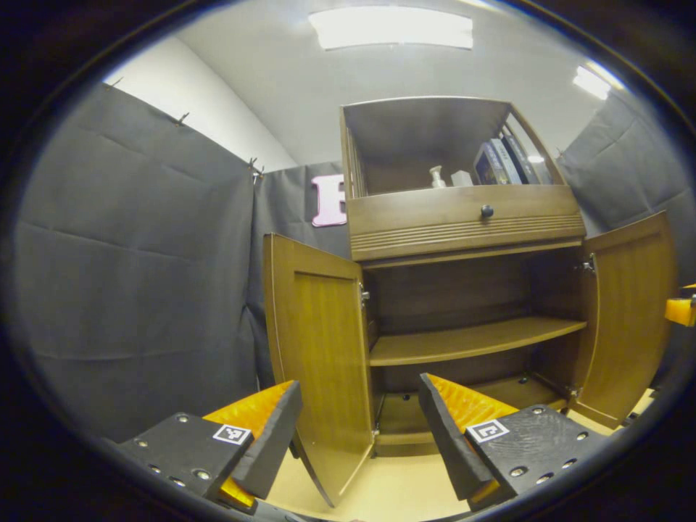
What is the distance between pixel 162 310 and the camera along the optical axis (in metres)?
0.29

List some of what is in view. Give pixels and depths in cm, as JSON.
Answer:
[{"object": "small pump bottle", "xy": [435, 177], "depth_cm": 34.1}]

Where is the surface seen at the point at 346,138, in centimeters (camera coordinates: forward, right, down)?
(29.7, -0.3, -20.3)

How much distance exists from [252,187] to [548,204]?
633 mm

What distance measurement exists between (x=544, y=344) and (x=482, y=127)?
45.5cm

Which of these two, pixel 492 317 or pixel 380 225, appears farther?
pixel 492 317

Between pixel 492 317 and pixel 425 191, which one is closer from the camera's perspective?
pixel 425 191

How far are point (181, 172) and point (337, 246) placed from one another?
401 mm

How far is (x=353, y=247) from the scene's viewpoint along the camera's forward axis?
0.23 metres

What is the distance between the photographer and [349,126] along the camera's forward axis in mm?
334

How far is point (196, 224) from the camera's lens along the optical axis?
1.278ft

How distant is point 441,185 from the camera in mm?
331

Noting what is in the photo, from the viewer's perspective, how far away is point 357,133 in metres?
0.35

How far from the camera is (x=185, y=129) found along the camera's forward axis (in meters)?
0.38

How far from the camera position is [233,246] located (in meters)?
0.46

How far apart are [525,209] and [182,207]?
1.810 ft

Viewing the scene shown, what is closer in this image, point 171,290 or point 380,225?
point 380,225

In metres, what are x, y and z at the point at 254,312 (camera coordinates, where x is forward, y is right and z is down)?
(0.465, -0.203, 0.125)
